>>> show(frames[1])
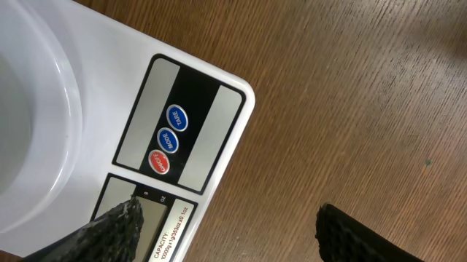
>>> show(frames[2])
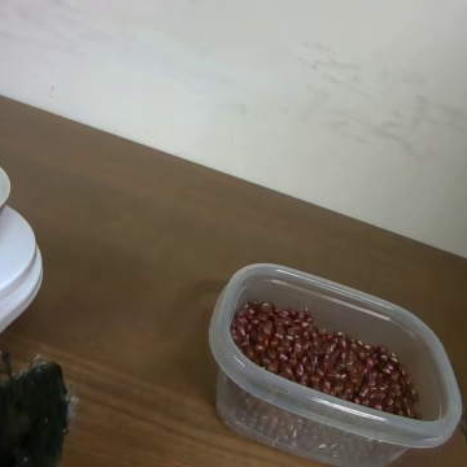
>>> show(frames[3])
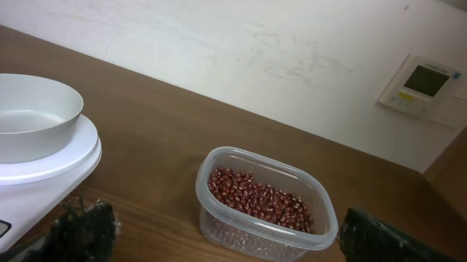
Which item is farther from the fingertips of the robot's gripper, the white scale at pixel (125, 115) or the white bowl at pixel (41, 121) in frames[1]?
The white bowl.

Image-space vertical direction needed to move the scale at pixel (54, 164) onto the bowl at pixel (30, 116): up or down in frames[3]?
Up.

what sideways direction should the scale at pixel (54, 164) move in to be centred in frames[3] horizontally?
Right.

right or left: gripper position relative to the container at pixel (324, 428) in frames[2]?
Left.

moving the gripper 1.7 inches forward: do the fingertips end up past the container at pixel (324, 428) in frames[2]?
No.

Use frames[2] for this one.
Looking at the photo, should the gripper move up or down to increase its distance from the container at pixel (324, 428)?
Up.

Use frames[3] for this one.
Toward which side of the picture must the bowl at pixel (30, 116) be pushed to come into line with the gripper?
Right.

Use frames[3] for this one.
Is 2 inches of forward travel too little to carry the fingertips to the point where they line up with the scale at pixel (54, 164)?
Yes.

